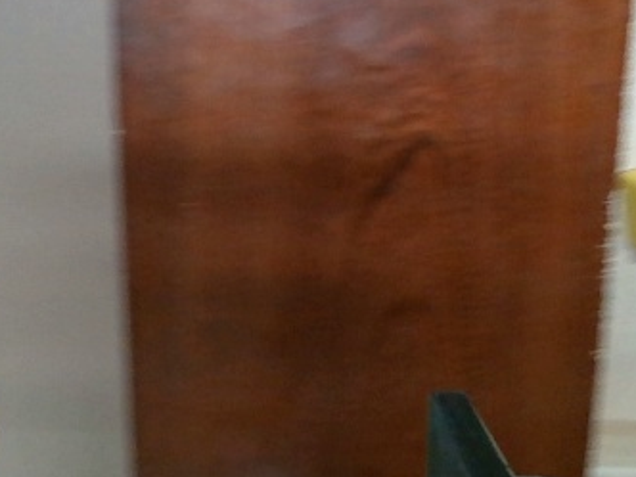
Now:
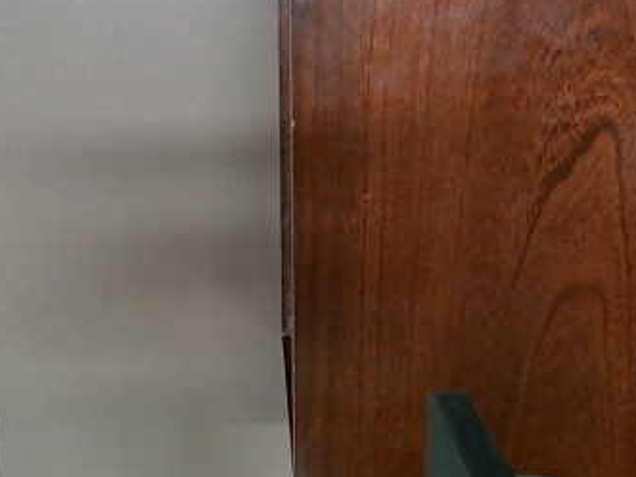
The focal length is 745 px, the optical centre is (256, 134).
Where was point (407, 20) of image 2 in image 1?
[224, 33]
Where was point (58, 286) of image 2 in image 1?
out of view
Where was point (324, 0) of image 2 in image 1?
[143, 14]
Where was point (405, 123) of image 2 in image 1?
[226, 134]
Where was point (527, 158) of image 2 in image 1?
[349, 172]
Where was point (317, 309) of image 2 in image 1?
[147, 313]
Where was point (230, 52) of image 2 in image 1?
hidden
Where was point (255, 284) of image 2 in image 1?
hidden
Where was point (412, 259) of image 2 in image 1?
[239, 268]
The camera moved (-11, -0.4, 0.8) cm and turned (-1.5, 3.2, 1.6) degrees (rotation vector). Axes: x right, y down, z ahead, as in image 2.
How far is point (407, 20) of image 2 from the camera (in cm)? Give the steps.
Match in image 1: (224, 33)
Lens distortion: small
Corrected for the turn = (224, 33) rotated by (1.5, -3.2, -1.6) degrees = (179, 14)
Parallax in x = 179 - 407 = -228 px
Pixels from centre = 179 - 256 = -77 px
Depth = (focal length × move right - pixels from centre × move ahead) / parallax = (745 × (-11) - (-77) × 0.8) / (-228) = (-8195 - (-61.6)) / (-228) = -8133.4 / (-228) = 35.7 cm
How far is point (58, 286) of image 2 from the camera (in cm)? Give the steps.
Match in image 1: out of view, so can't triangulate
Depth by eye ≈ 60.9 cm
